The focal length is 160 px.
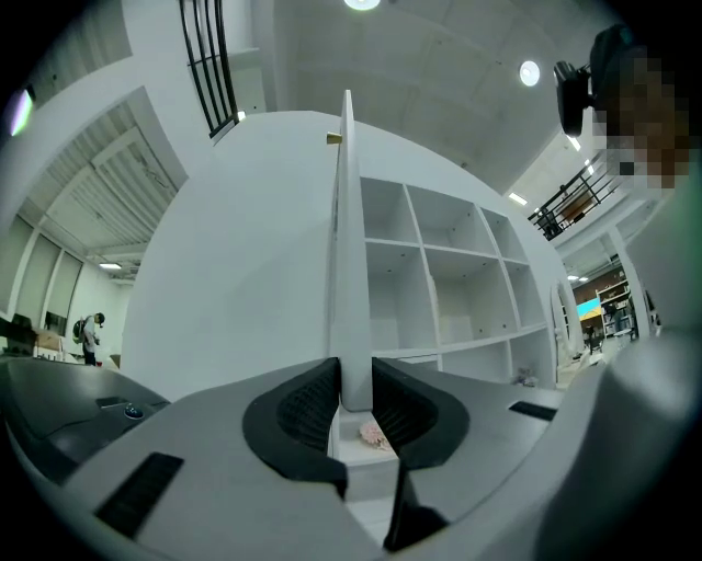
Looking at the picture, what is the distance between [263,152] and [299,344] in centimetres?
140.6

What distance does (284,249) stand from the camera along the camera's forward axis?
2.386 ft

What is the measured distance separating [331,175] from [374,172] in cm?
31.3

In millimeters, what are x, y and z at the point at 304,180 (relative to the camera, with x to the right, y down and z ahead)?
(-291, -621, 922)

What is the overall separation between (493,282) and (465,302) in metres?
0.181

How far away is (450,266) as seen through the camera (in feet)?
2.130

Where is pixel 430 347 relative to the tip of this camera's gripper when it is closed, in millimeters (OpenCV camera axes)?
(219, 143, 318)

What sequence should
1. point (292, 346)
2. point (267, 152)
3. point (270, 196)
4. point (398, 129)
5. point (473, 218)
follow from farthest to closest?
point (398, 129) > point (267, 152) > point (270, 196) > point (473, 218) > point (292, 346)

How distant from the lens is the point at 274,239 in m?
0.740

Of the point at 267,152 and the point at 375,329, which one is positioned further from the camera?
the point at 267,152

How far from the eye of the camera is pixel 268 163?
0.964 metres

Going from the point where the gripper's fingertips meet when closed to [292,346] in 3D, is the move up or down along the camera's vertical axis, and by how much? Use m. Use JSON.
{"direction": "down", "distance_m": 0.204}

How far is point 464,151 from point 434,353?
5.728m

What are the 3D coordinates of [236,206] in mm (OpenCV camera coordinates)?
(-655, -418, 790)

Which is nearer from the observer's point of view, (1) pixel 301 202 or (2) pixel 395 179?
(1) pixel 301 202

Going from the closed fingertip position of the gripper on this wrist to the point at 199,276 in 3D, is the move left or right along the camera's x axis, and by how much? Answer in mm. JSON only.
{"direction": "left", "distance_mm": 730}

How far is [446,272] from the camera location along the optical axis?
0.695 m

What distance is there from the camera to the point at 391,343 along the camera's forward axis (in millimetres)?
609

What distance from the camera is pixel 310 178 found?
0.937 meters

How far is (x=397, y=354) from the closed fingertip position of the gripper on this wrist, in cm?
31.7

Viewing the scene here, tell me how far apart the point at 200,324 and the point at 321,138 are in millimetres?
1619

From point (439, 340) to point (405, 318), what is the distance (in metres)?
0.185

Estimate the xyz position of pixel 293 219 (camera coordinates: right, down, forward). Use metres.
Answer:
(-0.295, -0.307, 0.795)

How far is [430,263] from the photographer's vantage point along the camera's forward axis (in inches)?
24.37

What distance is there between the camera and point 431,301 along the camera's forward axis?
45.0 cm

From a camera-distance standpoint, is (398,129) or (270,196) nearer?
(270,196)

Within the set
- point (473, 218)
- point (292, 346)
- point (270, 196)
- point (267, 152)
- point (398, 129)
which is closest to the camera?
point (292, 346)
